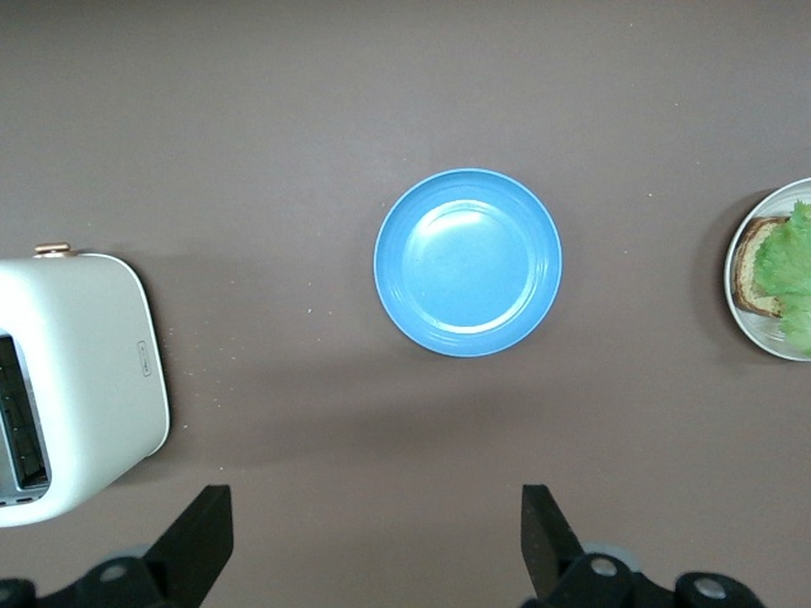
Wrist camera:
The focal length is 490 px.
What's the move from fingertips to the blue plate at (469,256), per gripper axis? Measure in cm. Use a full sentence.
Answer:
The end effector reaches the blue plate with its fingertips after moving 7.4 centimetres right, 8.7 centimetres up and 37.8 centimetres forward.
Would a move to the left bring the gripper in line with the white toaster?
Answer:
yep
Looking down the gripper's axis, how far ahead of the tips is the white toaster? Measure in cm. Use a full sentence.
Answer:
To be level with the white toaster, the gripper must still advance 24.7 centimetres.
